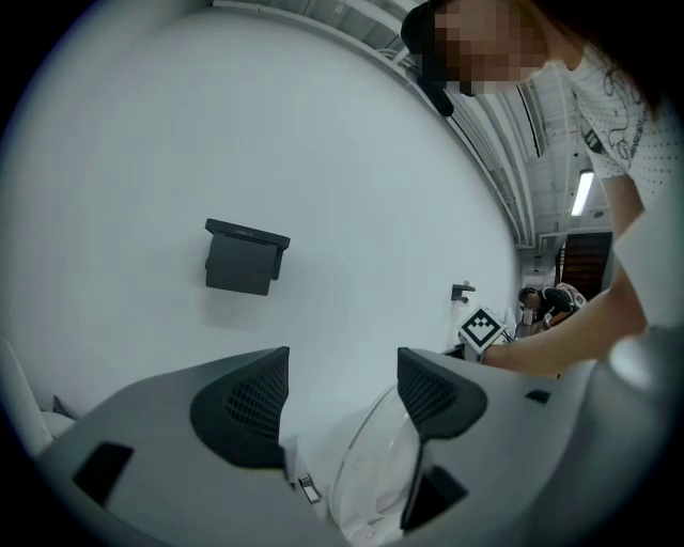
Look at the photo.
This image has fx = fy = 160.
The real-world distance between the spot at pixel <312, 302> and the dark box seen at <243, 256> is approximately 239 millimetres.
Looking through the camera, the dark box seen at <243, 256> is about 288 millimetres away.
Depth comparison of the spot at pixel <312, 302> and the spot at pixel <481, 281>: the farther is the spot at pixel <481, 281>.
